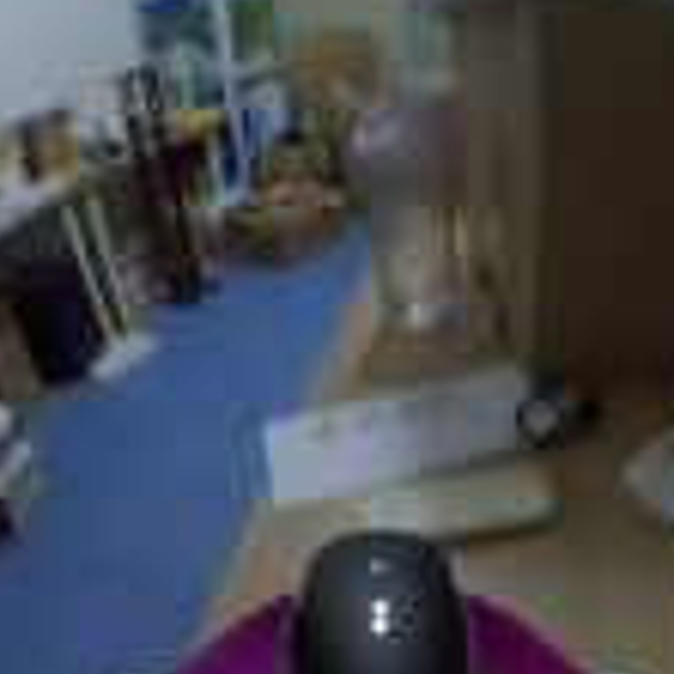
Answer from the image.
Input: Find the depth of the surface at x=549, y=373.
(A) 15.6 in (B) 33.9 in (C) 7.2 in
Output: A
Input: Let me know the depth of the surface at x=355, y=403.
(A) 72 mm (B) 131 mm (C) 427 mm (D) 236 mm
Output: C
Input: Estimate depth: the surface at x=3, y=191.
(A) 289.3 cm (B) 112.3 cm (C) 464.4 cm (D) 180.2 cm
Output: D
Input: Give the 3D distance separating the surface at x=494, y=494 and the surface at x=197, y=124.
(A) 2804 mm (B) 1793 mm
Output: A
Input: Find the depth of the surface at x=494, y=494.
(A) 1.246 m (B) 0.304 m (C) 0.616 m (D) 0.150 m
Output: B
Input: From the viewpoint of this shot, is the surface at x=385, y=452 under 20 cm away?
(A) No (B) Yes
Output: A
